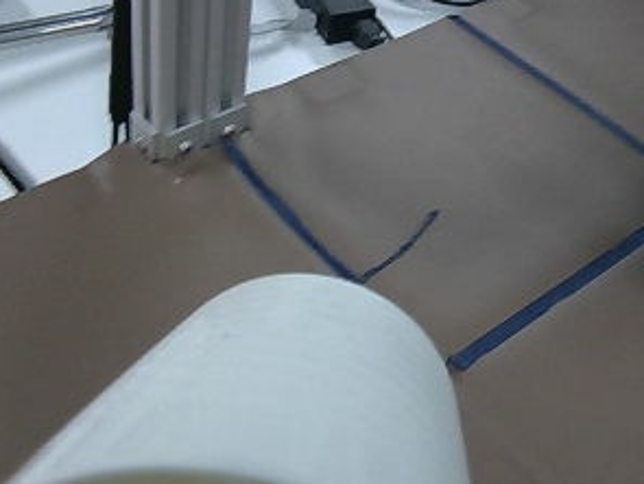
(1) Compare the depth of the spot at pixel (435, 339) and the spot at pixel (481, 46). Which is farther?
Solution: The spot at pixel (481, 46)
(2) In the actual world, the spot at pixel (418, 147) is how far from the spot at pixel (127, 162)? Answer in millimeters.
Solution: Roughly 184 mm
(3) Let me know the depth of the spot at pixel (426, 299). Answer in millimeters.
Solution: Roughly 568 mm
(4) Is the spot at pixel (418, 147) farther from the camera than the spot at pixel (629, 384)? Reply YES or NO.
Solution: YES
(5) How far away does the spot at pixel (62, 310) sit from the point where this was shot? Answer in millimeters.
Solution: Roughly 537 mm
(6) For this image, determine the depth of the spot at pixel (127, 162). Answer in millimeters.
Solution: Roughly 612 mm
(7) Give me the direct distance from the spot at pixel (481, 46) to the spot at pixel (629, 384). Answer in millimeters.
Solution: Roughly 308 mm
